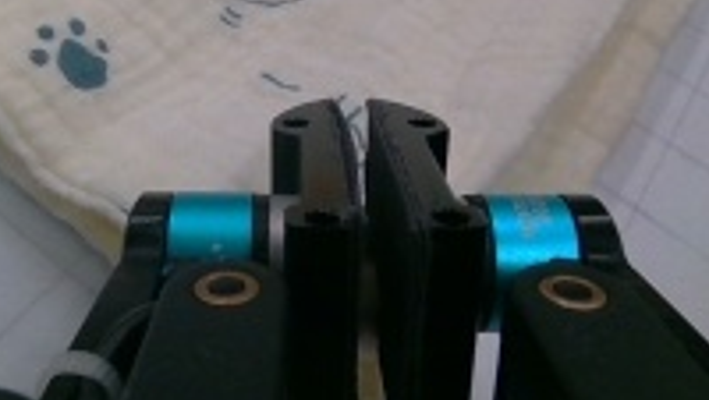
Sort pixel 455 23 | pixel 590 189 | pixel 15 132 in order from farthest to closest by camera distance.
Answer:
pixel 455 23
pixel 590 189
pixel 15 132

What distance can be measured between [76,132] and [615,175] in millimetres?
105

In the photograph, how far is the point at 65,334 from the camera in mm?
116

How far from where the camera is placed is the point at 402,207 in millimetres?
84

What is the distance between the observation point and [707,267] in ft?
0.507

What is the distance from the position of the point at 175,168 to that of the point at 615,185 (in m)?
0.088

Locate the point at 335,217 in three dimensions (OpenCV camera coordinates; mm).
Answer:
(-2, 2, 81)

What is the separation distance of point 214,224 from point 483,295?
30mm

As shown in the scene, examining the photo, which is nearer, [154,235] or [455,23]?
[154,235]

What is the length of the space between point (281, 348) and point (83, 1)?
0.338 feet

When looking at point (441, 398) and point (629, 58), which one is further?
point (629, 58)

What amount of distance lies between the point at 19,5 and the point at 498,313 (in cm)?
10.0

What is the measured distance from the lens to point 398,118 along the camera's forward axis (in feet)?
0.342

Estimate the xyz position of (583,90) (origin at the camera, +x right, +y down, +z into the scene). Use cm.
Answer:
(5.0, -2.5, 17.3)

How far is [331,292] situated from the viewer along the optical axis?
0.080 metres

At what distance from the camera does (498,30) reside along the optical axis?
0.176 m

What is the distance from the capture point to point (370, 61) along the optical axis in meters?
0.164

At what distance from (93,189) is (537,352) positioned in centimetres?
6.9

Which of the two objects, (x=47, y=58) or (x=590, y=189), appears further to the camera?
(x=590, y=189)

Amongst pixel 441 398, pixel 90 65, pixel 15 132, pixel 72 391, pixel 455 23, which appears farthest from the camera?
pixel 455 23

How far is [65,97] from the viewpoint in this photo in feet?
0.406

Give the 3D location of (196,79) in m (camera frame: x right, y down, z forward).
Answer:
(-0.031, -0.024, 0.148)

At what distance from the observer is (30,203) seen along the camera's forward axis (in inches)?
4.69
